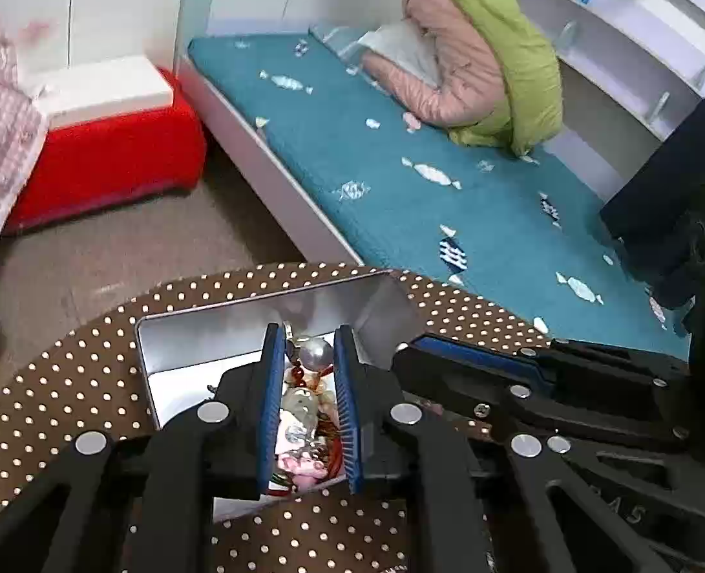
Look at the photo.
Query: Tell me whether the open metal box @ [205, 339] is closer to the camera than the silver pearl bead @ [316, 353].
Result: no
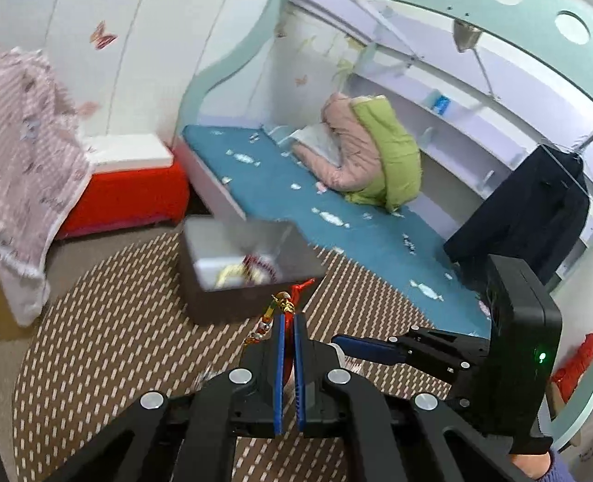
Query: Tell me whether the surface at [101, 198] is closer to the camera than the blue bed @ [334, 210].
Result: yes
